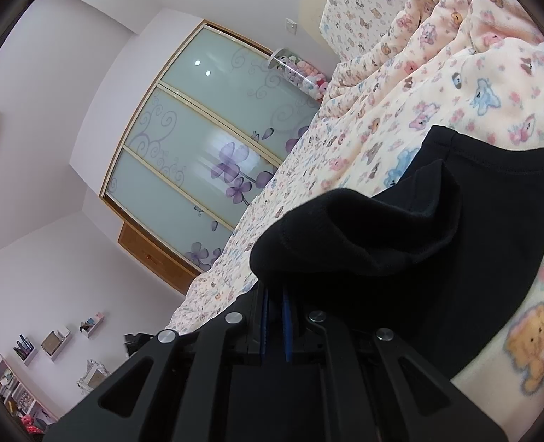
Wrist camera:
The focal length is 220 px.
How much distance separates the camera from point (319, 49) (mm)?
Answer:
approximately 1206 mm
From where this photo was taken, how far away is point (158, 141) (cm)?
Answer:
approximately 209.3 cm
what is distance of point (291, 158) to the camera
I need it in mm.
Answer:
approximately 1002 mm
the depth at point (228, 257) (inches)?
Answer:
approximately 43.0 in
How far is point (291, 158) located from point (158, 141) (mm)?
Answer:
approximately 1843 mm
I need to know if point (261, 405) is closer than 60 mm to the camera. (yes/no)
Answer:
no
